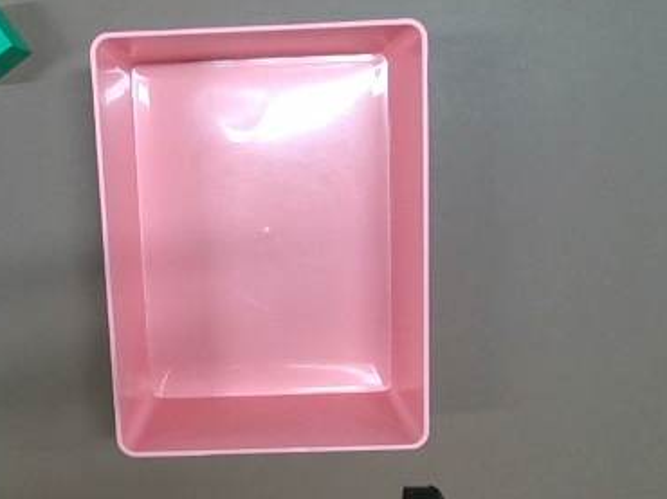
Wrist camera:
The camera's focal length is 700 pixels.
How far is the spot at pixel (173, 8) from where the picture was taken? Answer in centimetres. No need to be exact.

About 57 cm.

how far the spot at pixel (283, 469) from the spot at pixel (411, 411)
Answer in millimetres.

roughly 156 mm

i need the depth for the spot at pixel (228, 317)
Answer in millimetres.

About 618 mm from the camera.

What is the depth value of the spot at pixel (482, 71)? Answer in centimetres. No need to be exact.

Around 60 cm.

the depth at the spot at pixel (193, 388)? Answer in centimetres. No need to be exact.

63 cm or so.

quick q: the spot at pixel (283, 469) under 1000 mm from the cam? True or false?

true

